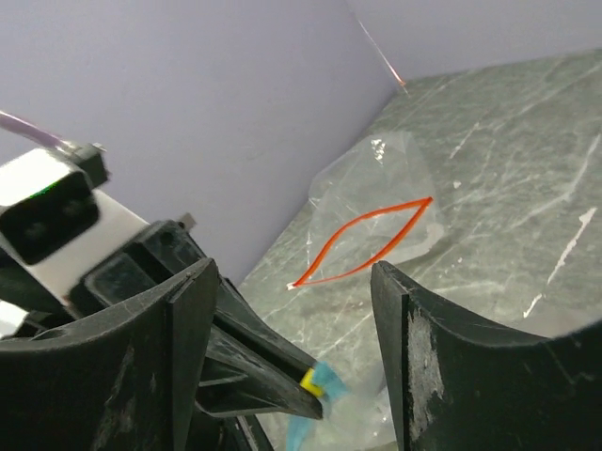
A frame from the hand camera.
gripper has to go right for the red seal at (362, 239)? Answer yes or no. Yes
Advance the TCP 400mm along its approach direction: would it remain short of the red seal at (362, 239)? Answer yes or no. No
